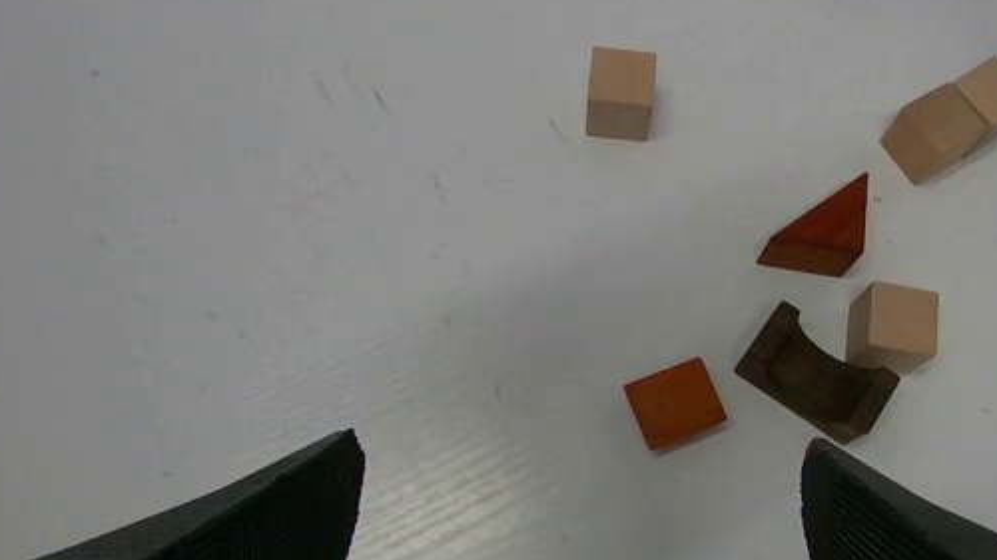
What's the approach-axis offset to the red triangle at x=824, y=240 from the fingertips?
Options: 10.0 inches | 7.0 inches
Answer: 7.0 inches
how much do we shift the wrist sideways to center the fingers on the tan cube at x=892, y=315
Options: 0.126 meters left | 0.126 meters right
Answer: 0.126 meters right
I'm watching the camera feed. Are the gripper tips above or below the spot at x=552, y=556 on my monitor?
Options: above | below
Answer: above
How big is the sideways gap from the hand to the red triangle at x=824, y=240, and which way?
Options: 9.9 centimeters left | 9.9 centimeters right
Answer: 9.9 centimeters right
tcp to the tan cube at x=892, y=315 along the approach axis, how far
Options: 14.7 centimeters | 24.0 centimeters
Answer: 14.7 centimeters
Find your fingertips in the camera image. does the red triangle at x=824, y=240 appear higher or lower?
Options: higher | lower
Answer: higher
